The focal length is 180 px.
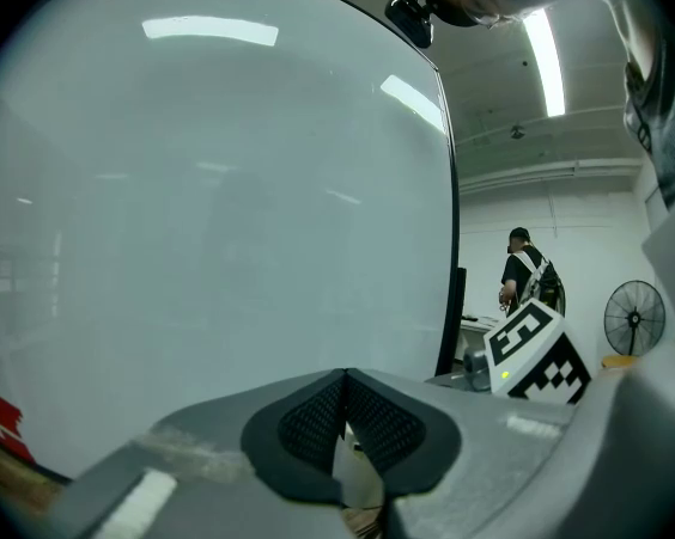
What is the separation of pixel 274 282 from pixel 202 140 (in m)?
0.134

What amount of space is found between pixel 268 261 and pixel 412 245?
17.4 centimetres

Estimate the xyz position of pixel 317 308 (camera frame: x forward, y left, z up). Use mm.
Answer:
(161, 18, -36)

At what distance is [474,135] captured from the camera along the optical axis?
6.151 ft

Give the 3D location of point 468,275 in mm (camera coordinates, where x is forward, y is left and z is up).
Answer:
(2300, -1910, -80)

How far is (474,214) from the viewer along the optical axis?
2358 millimetres

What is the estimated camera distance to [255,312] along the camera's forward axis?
13.5 cm

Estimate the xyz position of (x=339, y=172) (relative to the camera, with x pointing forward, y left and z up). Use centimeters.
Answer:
(16.9, -0.2, 9.7)

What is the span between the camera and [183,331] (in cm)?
10.7

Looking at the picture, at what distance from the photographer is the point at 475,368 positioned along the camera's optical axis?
0.112 meters

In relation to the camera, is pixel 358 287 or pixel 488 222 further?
pixel 488 222

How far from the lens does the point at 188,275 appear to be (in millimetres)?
110

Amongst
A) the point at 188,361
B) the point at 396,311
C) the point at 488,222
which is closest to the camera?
the point at 188,361

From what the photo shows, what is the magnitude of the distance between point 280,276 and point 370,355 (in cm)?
13.5

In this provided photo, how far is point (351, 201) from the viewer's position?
0.578 feet

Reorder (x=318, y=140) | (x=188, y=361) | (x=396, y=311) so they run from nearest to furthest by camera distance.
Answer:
(x=188, y=361)
(x=318, y=140)
(x=396, y=311)

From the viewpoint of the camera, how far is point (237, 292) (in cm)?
12.8

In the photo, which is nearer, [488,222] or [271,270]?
[271,270]

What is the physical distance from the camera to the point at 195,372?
109 millimetres

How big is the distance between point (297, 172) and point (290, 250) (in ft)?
0.232

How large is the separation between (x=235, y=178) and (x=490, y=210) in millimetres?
3219

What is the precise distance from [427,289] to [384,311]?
8.6 cm

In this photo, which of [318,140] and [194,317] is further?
[318,140]
